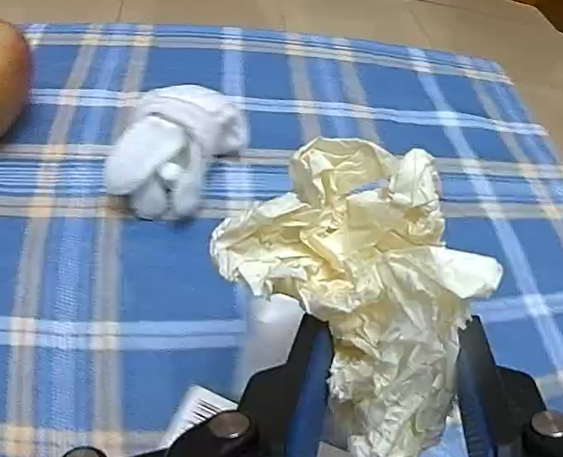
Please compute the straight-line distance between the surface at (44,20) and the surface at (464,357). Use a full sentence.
The surface at (44,20) and the surface at (464,357) are 152.2 centimeters apart.
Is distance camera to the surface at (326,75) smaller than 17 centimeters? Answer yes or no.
no
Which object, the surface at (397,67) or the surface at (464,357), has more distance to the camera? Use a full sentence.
Of the surface at (397,67) and the surface at (464,357), the more distant from the viewpoint is the surface at (397,67).
